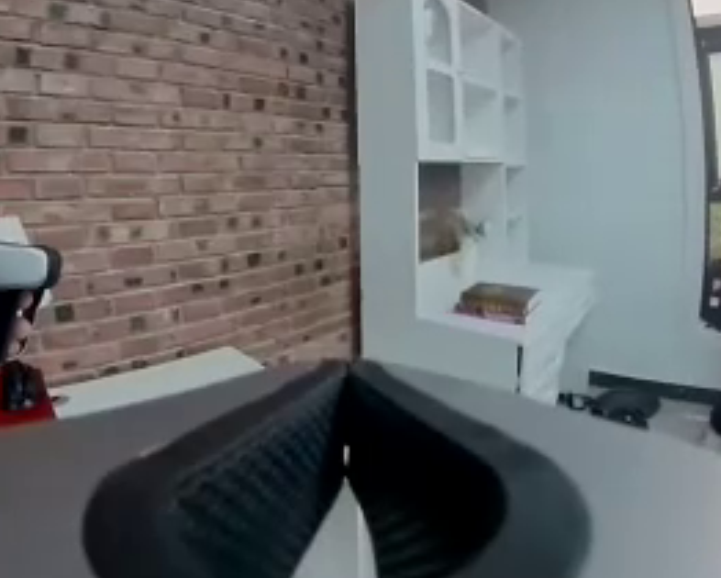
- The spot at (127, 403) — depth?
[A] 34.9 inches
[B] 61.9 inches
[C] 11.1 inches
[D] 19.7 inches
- [A]
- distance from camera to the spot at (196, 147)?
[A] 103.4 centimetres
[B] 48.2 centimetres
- [A]
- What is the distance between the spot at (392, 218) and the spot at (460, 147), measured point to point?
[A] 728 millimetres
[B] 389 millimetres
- [B]
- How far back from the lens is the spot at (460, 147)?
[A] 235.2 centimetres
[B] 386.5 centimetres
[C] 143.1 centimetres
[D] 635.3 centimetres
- [C]
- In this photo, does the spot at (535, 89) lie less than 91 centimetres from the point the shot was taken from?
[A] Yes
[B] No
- [B]
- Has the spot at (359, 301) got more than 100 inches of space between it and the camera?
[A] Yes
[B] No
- [B]
